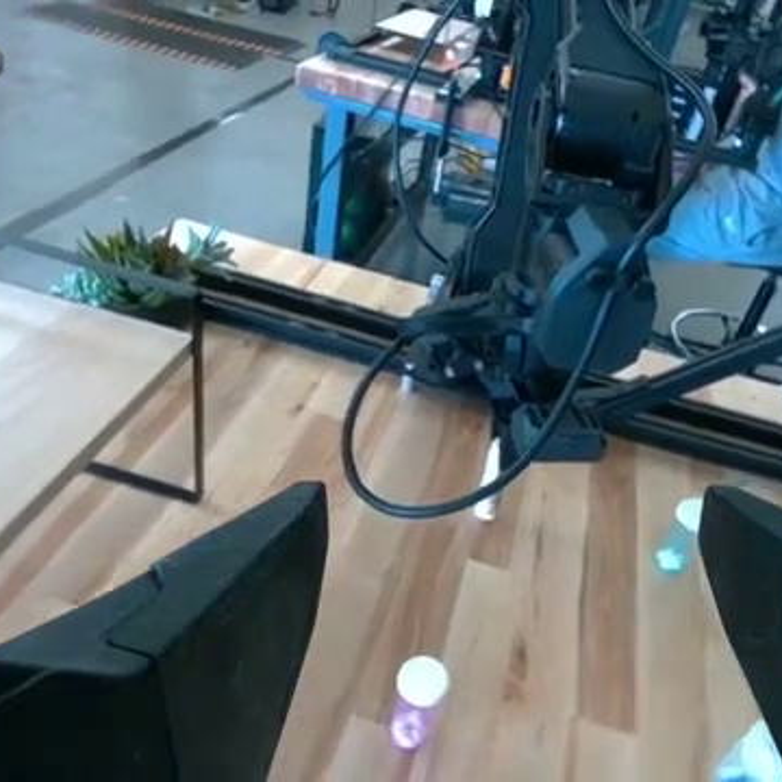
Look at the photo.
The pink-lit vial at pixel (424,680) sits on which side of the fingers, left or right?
left
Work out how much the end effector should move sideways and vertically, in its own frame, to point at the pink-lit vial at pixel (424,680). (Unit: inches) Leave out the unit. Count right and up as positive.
(-1.3, -8.7)
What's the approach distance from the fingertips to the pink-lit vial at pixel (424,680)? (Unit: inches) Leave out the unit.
8.3
